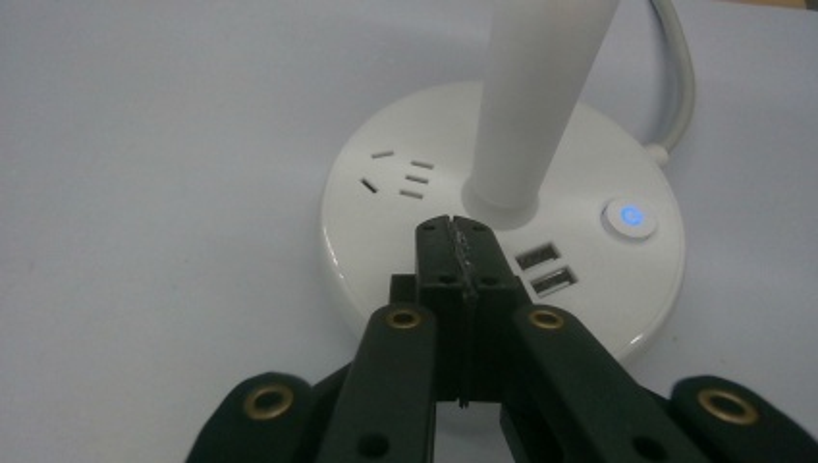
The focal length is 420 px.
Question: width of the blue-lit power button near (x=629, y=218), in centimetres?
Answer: About 1.7 cm

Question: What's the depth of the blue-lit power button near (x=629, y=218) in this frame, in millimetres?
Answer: About 131 mm

